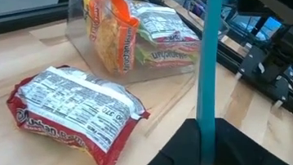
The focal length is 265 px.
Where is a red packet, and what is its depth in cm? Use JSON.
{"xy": [76, 115], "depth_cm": 25.3}
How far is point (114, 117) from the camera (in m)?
0.266
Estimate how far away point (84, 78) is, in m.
0.297
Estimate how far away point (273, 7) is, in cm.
11.9
